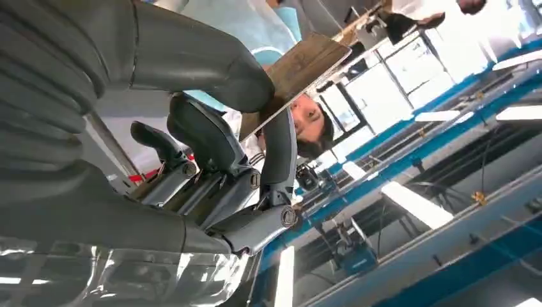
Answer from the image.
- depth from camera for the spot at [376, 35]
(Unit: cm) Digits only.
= 196
